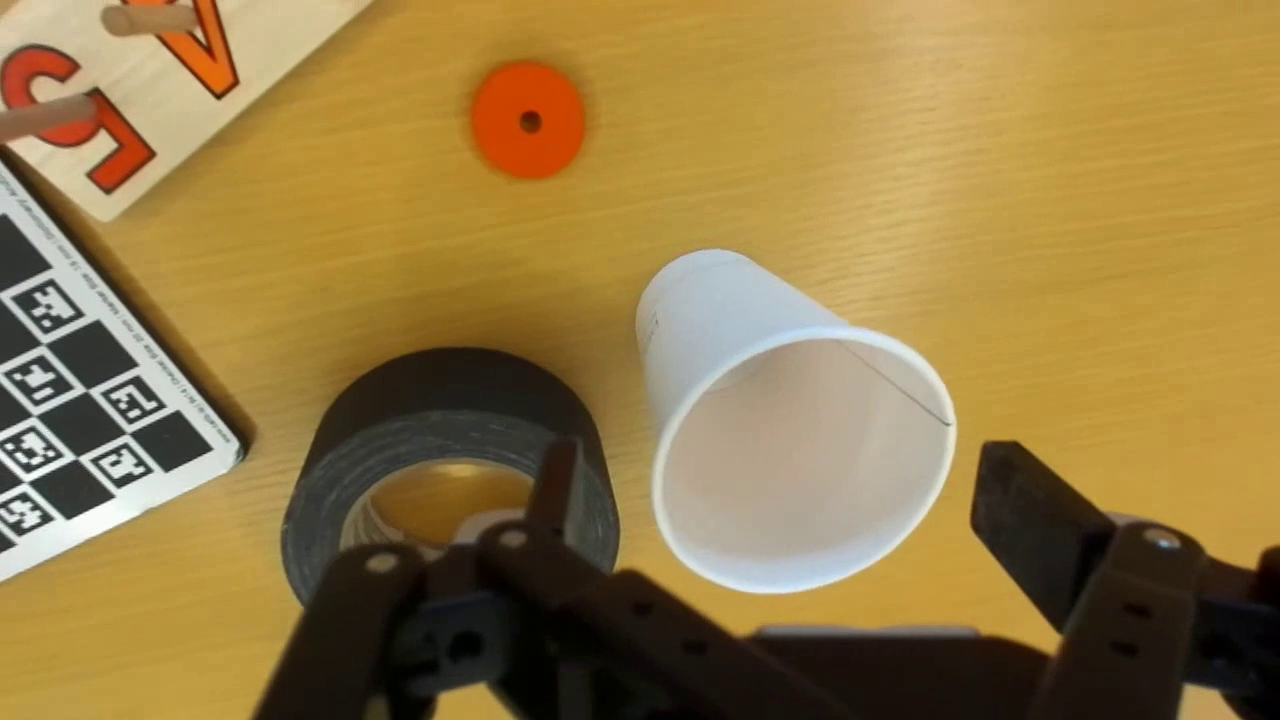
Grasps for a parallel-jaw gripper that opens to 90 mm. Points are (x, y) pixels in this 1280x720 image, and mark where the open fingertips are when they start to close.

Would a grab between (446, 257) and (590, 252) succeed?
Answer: No

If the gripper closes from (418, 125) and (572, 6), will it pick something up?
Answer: No

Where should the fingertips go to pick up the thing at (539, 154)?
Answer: [[443, 137], [612, 101]]

